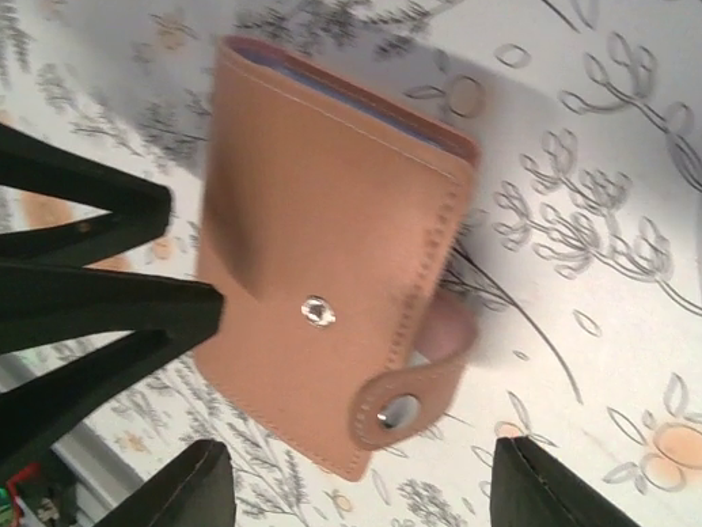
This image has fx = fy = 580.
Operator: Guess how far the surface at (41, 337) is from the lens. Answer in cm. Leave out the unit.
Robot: 11.4
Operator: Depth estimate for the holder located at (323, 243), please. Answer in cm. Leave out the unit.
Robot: 13.9
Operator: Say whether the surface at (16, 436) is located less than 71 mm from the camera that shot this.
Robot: No
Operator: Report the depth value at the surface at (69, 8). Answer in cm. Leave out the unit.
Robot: 19.6
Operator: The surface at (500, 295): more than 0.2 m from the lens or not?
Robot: No
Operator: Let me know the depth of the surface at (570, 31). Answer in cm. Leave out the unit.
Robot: 11.3
